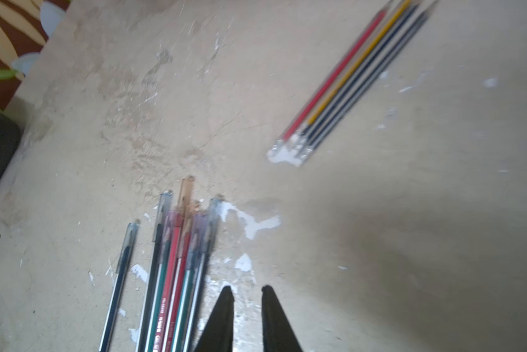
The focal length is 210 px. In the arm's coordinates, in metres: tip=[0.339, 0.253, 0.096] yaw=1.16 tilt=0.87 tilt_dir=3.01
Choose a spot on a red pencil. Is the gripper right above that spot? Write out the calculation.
Red pencil: pixel (370, 29)
Where the gripper would land: (280, 283)
Offset right in the image ≈ 0.100 m
Offset up in the image ≈ 0.211 m
Image right, in the arm's axes = (cos(yaw), sin(yaw)) = (cos(1.16), sin(1.16)) = (0.399, 0.917)
Image up, in the arm's axes = (-sin(yaw), cos(yaw)) = (-0.917, 0.399)
Move = offset right · image right + offset up · image up = 0.100 · (0.399, 0.917) + 0.211 · (-0.917, 0.399) = (-0.154, 0.176) m
Goal = tip + move = (0.339, 0.253) + (-0.154, 0.176) = (0.185, 0.429) m
Length of the move = √((-0.154)² + 0.176²) = 0.234 m
Lined up (within 0.02 m)? 0.234 ≥ 0.02, so no
